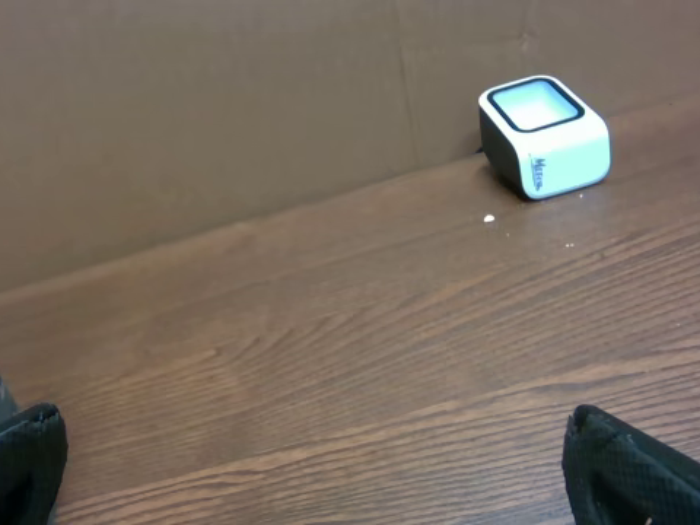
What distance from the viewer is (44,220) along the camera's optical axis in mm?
586

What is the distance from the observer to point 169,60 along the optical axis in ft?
1.706

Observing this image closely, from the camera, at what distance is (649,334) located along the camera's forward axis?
318mm

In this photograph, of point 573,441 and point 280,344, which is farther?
point 280,344

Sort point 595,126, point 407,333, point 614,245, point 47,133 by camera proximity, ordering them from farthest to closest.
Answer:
point 47,133, point 595,126, point 614,245, point 407,333

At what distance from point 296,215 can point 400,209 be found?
13.5 centimetres

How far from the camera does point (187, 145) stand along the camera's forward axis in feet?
1.868

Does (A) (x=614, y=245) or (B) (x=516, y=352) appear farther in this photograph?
(A) (x=614, y=245)

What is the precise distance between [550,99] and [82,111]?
520mm

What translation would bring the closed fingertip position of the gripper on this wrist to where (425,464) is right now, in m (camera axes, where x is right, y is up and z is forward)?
(0.051, -0.080, 0.176)

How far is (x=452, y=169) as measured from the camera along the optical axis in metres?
0.605

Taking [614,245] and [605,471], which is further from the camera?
[614,245]

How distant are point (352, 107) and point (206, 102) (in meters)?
0.175

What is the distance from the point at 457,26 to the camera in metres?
0.553

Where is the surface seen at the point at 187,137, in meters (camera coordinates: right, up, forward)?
(-0.200, 0.153, 0.565)

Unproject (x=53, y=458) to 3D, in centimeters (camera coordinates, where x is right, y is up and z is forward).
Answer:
(-5.7, -3.8, 8.5)

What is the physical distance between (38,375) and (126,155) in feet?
0.917

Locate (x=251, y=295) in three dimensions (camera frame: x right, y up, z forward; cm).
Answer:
(-9.7, -3.2, 45.9)

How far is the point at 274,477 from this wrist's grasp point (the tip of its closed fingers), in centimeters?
21.3

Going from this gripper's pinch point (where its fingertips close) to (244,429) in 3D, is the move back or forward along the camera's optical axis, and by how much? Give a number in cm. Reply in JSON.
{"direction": "forward", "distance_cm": 22.4}

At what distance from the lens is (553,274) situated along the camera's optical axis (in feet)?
1.271

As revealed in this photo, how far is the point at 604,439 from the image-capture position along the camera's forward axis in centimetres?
8.2

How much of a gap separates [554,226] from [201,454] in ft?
1.160

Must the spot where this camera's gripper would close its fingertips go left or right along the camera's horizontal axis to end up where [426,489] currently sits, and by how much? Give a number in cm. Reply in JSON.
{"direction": "right", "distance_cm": 5.0}

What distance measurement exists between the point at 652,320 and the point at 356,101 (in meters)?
0.391

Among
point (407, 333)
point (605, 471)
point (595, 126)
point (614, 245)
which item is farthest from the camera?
point (595, 126)

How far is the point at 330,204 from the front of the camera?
1.970 feet
